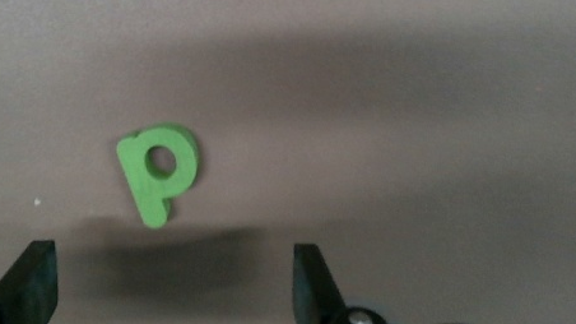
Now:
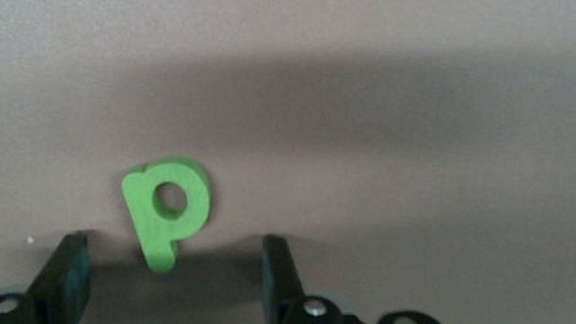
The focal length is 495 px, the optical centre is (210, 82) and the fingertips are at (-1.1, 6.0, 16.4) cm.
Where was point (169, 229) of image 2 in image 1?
[161, 189]
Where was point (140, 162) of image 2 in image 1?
[133, 129]
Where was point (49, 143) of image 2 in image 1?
[49, 113]
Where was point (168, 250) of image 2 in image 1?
[161, 207]
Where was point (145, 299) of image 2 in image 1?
[141, 254]
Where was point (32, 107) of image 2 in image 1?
[33, 81]
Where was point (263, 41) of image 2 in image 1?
[243, 15]
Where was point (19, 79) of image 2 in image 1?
[20, 56]
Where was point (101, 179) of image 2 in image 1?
[97, 145]
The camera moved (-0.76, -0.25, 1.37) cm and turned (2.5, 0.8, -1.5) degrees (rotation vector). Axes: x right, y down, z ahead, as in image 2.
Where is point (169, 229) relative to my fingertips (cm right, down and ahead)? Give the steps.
In image 1: (161, 189)
Lens distortion: small
With the camera's turn undone = (161, 189) rotated by (-2.5, -0.8, 1.5) degrees = (150, 211)
Disparity in x = 150 − 169 = -19 px
Pixels from centre = 150 − 210 = -60 px
Depth = (focal length × move right − pixels from centre × move ahead) ÷ disparity = (495 × (-0.76) − (-60) × 1.37) ÷ (-19) = (-376.2 − (-82.2)) ÷ (-19) = -294 ÷ (-19) = 15.5 cm
Right of the camera = (x − centre x) × depth ÷ focal length = (169 − 210) × 15.5 ÷ 495 = -1.3 cm
Down from the camera = (y − centre y) × depth ÷ focal length = (229 − 82) × 15.5 ÷ 495 = 4.6 cm
Offset = (right, down, depth) − fingertips = (-1.3, 4.6, 15.5) − (-1.1, 6.0, 16.4) = (-0.2, -1.4, -0.9) cm
Between the fingers? maybe
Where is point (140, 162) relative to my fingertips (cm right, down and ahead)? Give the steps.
In image 1: (133, 129)
Lens distortion: small
With the camera's turn undone = (133, 129) rotated by (-2.5, -0.8, 1.5) degrees = (124, 149)
Disparity in x = 124 − 140 = -16 px
Pixels from centre = 124 − 210 = -86 px
Depth = (focal length × move right − pixels from centre × move ahead) ÷ disparity = (495 × (-0.76) − (-86) × 1.37) ÷ (-16) = (-376.2 − (-117.82)) ÷ (-16) = -258.38 ÷ (-16) = 16.1 cm
Right of the camera = (x − centre x) × depth ÷ focal length = (140 − 210) × 16.1 ÷ 495 = -2.3 cm
Down from the camera = (y − centre y) × depth ÷ focal length = (162 − 82) × 16.1 ÷ 495 = 2.6 cm
Offset = (right, down, depth) − fingertips = (-2.3, 2.6, 16.1) − (-1.1, 6.0, 16.4) = (-1.2, -3.4, -0.3) cm
Between the fingers? no
